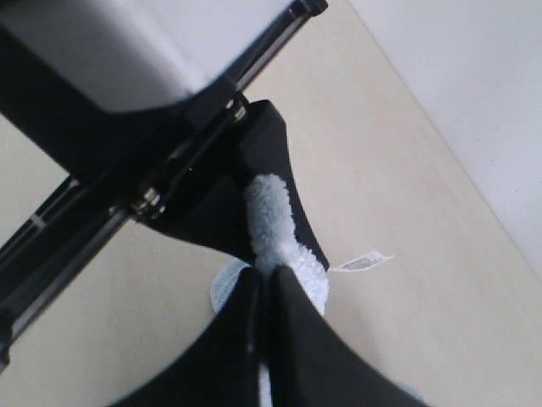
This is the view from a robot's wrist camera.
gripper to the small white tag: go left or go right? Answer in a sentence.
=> I'm going with right.
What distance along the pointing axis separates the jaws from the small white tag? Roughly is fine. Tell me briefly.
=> Approx. 311 mm.
